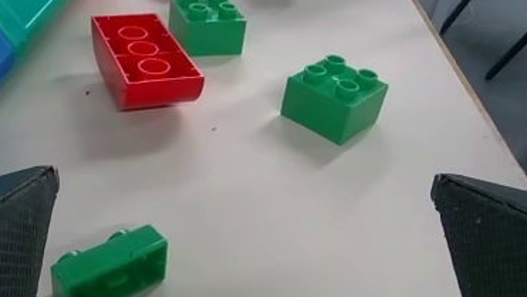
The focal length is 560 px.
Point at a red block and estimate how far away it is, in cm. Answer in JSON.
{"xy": [145, 67], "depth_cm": 23.2}
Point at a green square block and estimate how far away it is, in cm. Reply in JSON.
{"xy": [205, 23], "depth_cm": 27.6}
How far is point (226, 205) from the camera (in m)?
0.197
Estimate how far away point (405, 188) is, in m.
0.216
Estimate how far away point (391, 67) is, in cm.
29.7
